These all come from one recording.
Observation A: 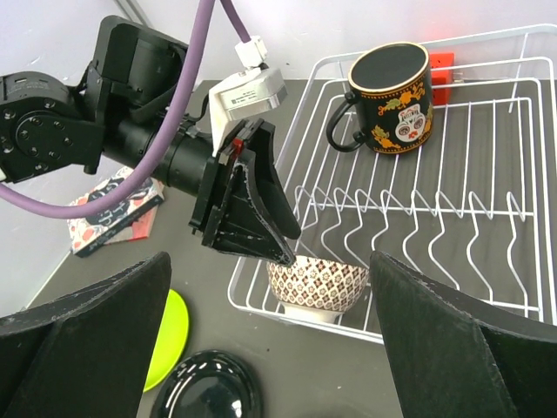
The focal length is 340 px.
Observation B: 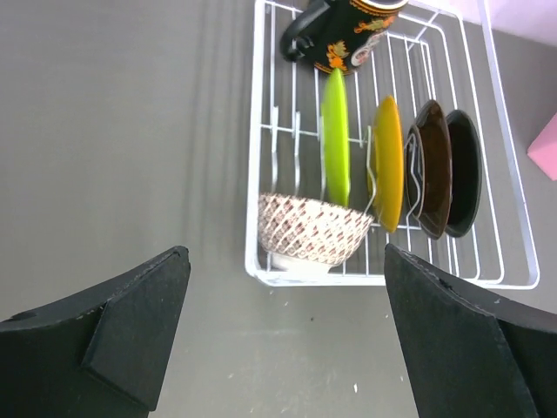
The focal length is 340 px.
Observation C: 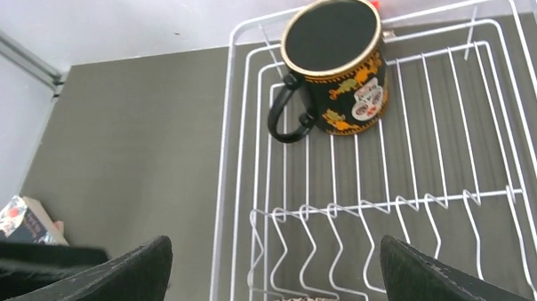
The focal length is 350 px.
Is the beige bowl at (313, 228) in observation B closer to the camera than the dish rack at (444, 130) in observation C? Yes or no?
Yes
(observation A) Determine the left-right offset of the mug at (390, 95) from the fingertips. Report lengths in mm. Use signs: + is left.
-143
